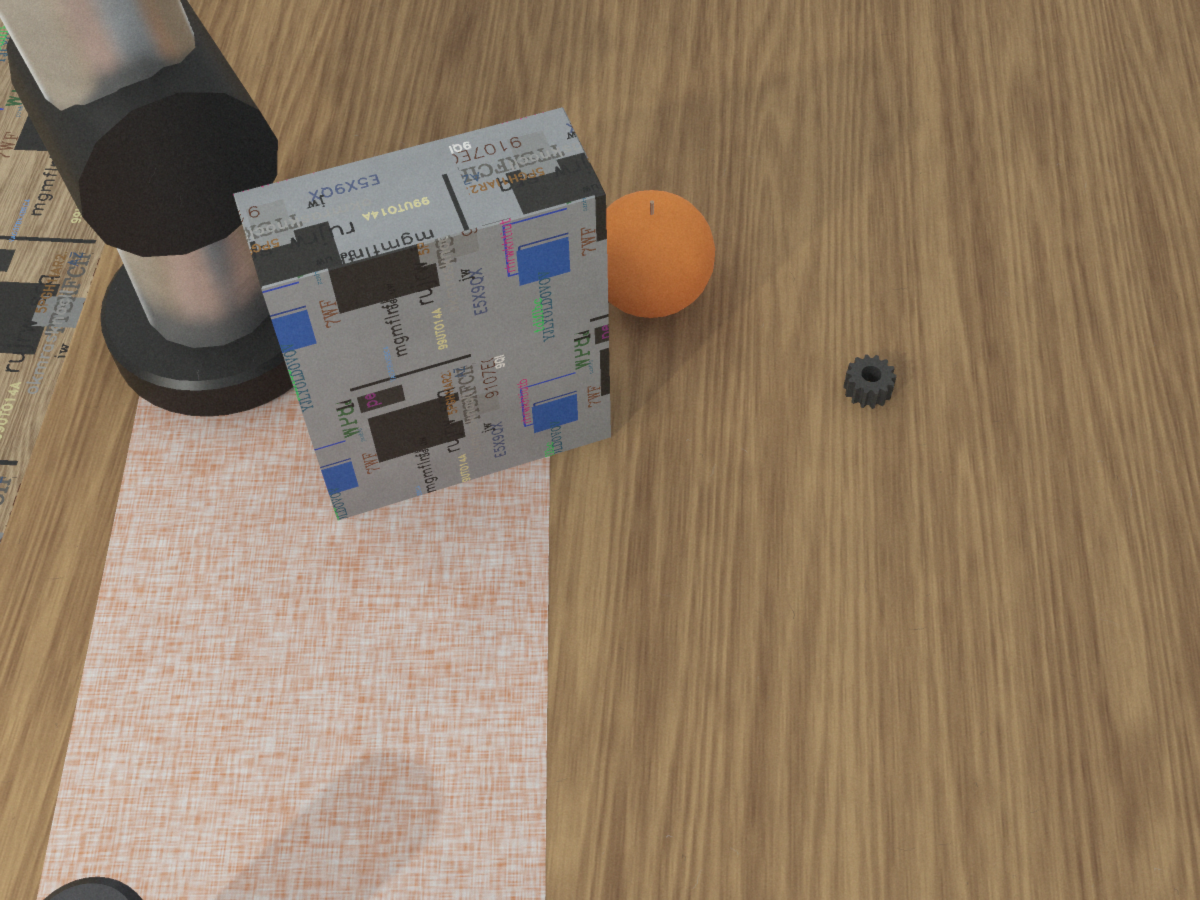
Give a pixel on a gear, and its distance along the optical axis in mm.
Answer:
[873, 374], 887 mm

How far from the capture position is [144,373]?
2.832ft

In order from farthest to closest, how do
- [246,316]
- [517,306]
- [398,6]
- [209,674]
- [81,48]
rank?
[398,6]
[246,316]
[209,674]
[517,306]
[81,48]

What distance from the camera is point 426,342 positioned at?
2.430 ft

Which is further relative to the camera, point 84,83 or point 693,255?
point 693,255

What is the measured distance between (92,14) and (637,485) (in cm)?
38.7

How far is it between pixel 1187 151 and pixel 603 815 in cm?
61.7

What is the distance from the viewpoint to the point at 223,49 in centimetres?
107.2

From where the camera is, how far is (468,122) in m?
1.025

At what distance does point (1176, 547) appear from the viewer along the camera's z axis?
0.825m

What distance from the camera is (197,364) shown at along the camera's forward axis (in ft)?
2.837

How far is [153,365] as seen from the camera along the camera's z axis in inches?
34.05

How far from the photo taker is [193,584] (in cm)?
82.2

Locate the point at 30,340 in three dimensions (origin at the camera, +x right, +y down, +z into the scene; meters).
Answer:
(-0.735, -0.141, 1.869)

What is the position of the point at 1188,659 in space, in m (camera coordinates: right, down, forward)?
(0.320, 0.114, 0.786)

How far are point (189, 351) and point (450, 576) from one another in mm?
214

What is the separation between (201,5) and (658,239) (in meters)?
0.461

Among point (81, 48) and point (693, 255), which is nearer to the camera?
point (81, 48)
